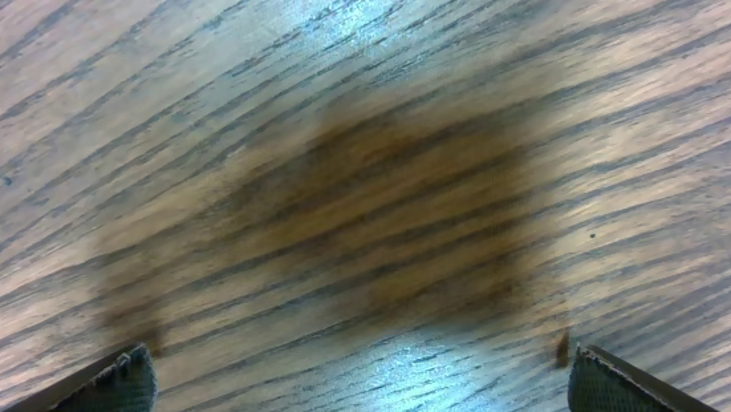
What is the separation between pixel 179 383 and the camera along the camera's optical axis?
0.105 meters

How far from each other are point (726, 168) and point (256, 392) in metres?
0.119

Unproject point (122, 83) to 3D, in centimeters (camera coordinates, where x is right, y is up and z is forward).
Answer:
(-5.1, 2.6, 8.9)

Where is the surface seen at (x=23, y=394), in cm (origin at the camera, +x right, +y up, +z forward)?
(-8.6, -4.7, 10.6)

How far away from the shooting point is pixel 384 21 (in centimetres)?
8.7

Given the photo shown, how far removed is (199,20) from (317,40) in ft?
0.080

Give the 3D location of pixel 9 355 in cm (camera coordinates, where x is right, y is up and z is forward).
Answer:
(-8.8, -3.7, 10.3)

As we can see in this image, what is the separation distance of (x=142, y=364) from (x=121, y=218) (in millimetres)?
32

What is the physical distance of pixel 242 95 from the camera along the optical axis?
90mm

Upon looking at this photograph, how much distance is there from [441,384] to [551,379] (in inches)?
1.06

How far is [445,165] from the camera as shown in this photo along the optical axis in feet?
0.305

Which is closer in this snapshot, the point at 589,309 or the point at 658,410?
the point at 658,410

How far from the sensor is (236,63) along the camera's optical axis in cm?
8.8

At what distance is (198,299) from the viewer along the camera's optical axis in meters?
0.100

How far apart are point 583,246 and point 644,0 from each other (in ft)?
0.169

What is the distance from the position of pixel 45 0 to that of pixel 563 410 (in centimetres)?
14.8

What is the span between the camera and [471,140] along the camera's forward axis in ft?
0.301

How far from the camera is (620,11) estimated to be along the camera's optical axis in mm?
86

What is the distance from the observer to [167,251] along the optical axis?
3.84 inches

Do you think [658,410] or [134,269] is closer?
[658,410]
